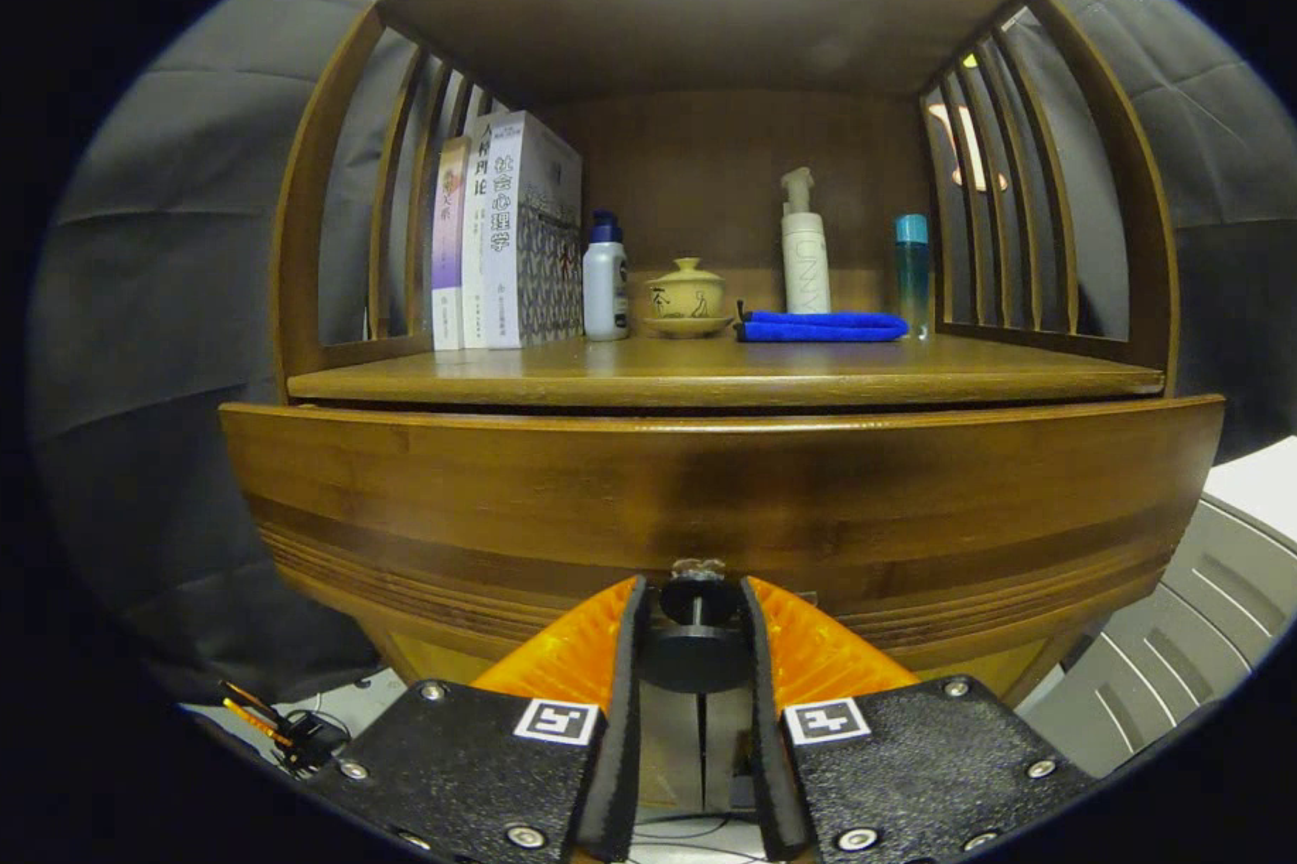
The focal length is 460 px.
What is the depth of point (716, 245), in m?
0.511
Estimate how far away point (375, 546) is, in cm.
18.1
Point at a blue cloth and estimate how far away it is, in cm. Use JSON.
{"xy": [822, 325], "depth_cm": 35.7}
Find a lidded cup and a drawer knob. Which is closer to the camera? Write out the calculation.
Lidded cup: at (685, 290), depth: about 40.7 cm
Drawer knob: at (693, 641), depth: about 11.6 cm
Depths: 11.6 < 40.7
Closer to the camera: drawer knob
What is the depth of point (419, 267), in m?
0.352
